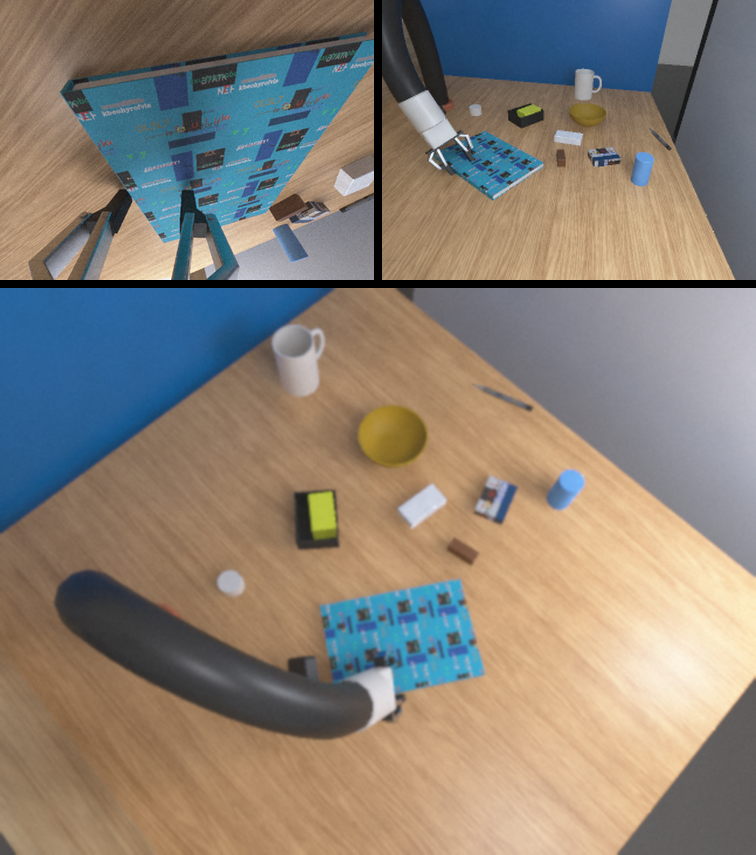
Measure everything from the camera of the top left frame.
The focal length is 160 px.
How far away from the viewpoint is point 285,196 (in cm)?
26.8

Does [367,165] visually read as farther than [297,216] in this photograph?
No

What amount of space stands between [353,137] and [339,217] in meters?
0.631

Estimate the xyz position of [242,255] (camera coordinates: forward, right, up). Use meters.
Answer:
(0.716, 0.247, -0.519)

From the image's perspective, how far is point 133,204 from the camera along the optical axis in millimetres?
166

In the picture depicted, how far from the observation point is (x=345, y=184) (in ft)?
0.826

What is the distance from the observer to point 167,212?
0.548ft

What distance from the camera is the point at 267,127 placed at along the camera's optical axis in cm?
11.2

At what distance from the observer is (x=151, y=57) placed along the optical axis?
0.252 ft

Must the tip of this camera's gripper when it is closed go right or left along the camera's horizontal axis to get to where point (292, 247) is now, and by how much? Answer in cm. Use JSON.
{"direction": "right", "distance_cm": 28.2}

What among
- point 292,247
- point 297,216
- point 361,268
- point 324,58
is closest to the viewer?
point 324,58

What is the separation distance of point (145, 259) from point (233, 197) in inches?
10.68

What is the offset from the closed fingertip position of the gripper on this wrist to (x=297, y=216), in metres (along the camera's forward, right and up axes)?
(0.187, 0.255, -0.109)

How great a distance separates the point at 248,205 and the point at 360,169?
0.169 m

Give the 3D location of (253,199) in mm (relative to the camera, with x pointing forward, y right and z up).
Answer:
(202, 85, -75)

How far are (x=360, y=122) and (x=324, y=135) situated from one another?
3.8cm

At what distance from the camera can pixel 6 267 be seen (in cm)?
19.5

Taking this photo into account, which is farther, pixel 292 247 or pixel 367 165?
pixel 292 247

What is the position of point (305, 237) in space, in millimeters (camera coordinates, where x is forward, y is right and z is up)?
(625, 461, -381)

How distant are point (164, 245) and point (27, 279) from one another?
0.208 metres

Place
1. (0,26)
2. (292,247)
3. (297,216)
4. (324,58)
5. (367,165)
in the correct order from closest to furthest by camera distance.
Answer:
(0,26), (324,58), (367,165), (297,216), (292,247)

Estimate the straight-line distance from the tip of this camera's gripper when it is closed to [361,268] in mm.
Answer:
783

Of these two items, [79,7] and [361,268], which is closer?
[79,7]

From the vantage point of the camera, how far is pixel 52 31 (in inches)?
2.45

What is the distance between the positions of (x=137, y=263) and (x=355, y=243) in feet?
2.344

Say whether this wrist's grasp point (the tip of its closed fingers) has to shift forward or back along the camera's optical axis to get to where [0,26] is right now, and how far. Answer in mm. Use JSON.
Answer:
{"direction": "back", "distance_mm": 85}

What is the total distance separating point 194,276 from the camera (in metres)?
1.548
